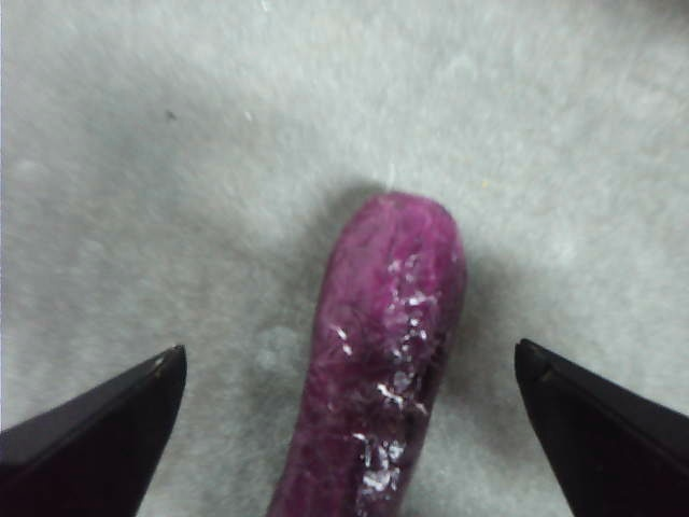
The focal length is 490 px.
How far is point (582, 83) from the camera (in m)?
0.161
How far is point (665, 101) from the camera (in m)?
0.157
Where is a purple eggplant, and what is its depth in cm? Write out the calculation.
Position in the image: (389, 309)
Opposite edges: (312, 349), (439, 379)
Span in pixels = sqrt((439 - 312)^2 + (379 - 349)^2) = 130 px
Physical span ≈ 3.5 cm
Distance from the camera = focal length * physical span / span in pixels = 490 * 3.5 / 130 = 13.2 cm
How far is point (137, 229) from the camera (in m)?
0.180
